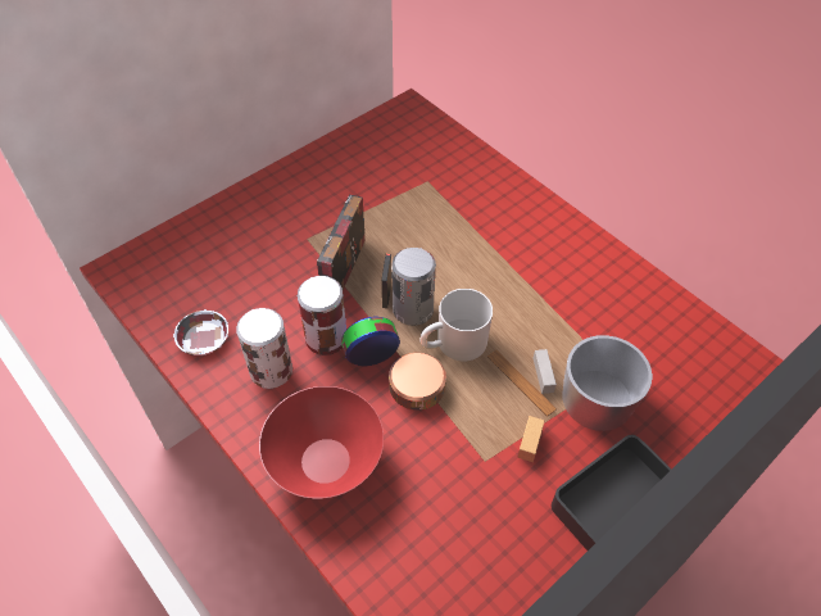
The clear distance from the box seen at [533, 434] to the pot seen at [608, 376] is 5 cm.
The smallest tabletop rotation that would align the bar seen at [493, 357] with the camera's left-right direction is 52 deg.
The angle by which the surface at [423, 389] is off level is 1 deg.
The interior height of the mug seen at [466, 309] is 8 cm.
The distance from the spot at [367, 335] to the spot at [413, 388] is 10 cm.
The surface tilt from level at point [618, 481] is 0 deg.
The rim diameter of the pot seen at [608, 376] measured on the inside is 11 cm.
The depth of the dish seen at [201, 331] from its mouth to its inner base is 2 cm.
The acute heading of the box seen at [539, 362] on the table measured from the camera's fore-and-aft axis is 7 deg.
